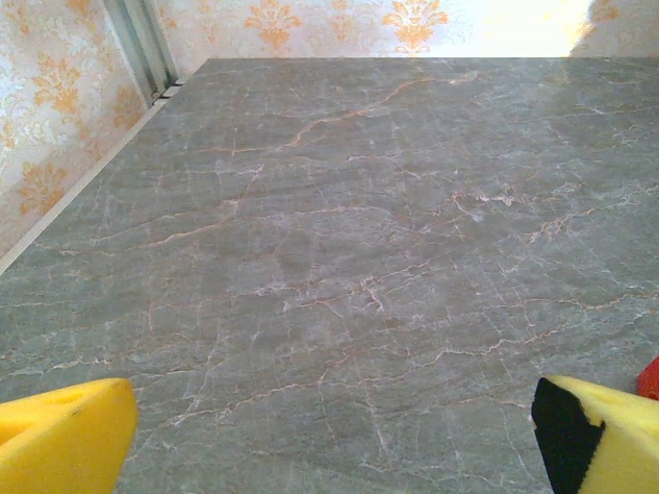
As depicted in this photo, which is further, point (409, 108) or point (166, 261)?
point (409, 108)

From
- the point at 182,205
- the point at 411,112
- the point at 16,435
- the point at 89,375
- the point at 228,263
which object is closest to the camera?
the point at 16,435

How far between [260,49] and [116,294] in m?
0.323

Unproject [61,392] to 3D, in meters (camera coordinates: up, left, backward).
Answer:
(-0.029, 0.054, -0.081)

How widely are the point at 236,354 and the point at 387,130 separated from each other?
0.210m

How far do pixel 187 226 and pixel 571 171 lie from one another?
0.251 metres

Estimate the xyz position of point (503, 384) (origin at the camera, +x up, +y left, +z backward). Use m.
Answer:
(-0.058, -0.074, -0.174)

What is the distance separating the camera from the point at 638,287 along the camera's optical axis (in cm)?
20.2

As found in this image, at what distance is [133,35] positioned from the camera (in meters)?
0.426

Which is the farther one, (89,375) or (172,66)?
(172,66)

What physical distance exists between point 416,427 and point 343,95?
0.957 feet

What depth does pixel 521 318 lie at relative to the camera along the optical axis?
0.195m

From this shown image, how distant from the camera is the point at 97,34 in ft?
1.302

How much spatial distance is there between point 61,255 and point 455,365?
238 millimetres

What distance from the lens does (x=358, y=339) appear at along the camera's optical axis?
0.639 feet

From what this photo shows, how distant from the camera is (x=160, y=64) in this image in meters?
0.454

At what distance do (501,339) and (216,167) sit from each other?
8.87 inches

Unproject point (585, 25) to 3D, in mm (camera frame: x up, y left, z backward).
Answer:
(197, -228, -365)

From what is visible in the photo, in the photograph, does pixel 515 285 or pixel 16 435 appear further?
pixel 515 285

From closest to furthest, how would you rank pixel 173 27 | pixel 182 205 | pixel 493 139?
pixel 182 205, pixel 493 139, pixel 173 27

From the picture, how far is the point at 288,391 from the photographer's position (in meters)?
0.179

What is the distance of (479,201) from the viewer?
0.836 ft

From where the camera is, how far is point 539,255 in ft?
0.724
